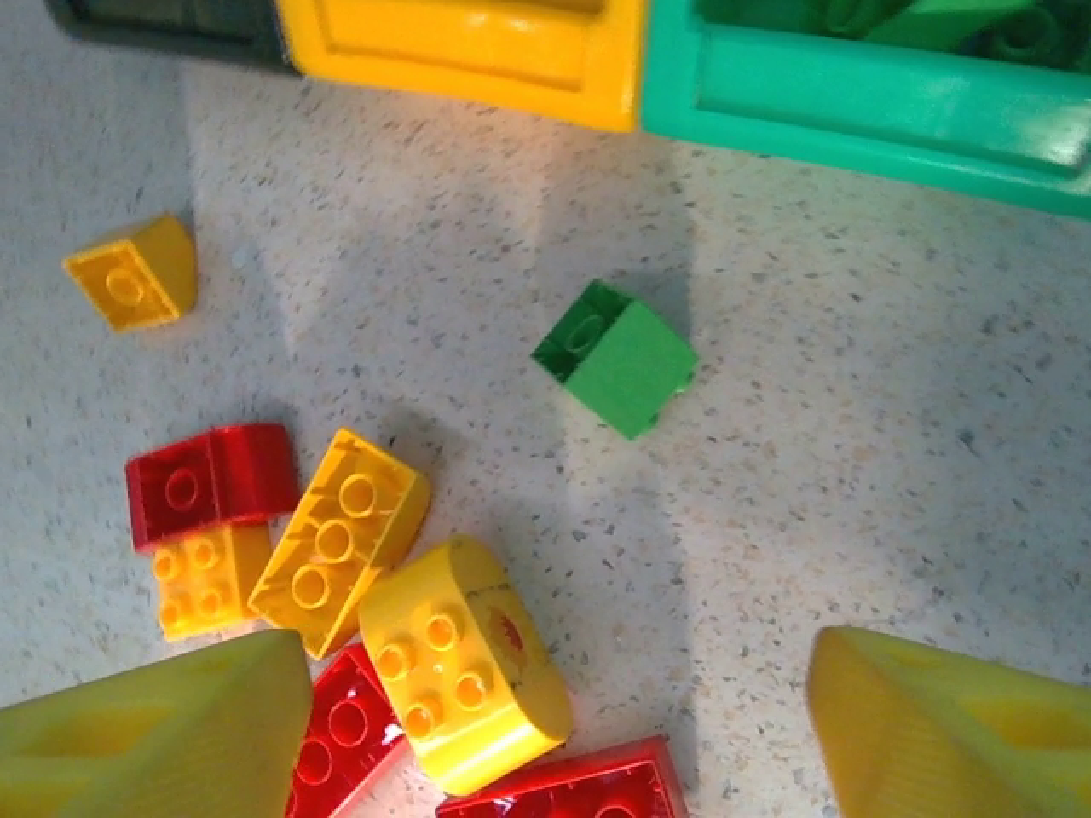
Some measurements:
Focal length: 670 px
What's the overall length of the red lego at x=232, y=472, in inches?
About 2.2 in.
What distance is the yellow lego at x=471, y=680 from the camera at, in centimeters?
About 16.6 cm.
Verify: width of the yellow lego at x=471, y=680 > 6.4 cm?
No.
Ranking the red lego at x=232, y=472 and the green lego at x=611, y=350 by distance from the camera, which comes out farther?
The red lego.
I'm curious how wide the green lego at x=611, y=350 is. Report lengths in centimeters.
About 4.1 cm.
